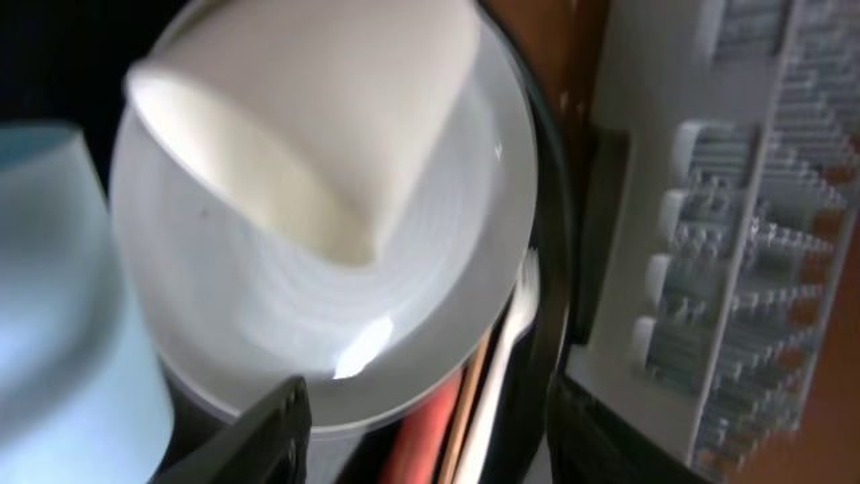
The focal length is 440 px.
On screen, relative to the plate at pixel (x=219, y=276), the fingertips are lower.
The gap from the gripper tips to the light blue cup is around 72 mm.
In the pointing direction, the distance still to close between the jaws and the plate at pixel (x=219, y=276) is 64 mm.
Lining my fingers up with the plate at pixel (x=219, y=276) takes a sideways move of 75 mm to the left.
